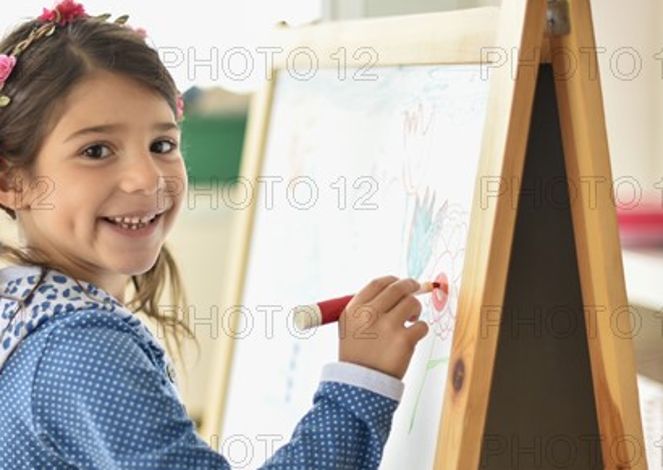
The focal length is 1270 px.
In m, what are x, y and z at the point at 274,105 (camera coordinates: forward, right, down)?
(1.87, -0.08, -0.19)

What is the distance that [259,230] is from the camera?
184 centimetres

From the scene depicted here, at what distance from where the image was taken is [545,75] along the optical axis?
1.16 meters

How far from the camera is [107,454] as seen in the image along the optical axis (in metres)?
0.96

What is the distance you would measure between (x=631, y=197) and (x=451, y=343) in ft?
4.60

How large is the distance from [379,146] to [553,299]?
32cm

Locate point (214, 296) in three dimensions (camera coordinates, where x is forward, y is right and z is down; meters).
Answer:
(2.63, -0.24, 0.13)

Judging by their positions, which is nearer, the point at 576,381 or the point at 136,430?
the point at 136,430

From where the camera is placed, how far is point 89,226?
1.12 meters

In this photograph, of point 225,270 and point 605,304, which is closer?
point 605,304

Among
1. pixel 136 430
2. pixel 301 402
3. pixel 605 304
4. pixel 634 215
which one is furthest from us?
pixel 634 215

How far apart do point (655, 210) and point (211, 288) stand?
987 millimetres

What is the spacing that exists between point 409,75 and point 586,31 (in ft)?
0.99

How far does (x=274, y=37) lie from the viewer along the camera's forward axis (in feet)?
6.26

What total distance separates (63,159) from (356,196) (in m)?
0.45

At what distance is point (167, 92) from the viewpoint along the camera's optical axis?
118cm

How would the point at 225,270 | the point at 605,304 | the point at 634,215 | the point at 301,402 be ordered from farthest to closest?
the point at 225,270, the point at 634,215, the point at 301,402, the point at 605,304

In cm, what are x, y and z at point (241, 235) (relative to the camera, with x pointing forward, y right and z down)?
(189, -13, 0)

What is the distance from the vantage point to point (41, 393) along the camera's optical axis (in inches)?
39.5

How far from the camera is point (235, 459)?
1674 millimetres

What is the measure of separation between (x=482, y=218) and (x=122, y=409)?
374 mm

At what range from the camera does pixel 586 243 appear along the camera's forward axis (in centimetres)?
115

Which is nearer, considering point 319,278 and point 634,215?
point 319,278
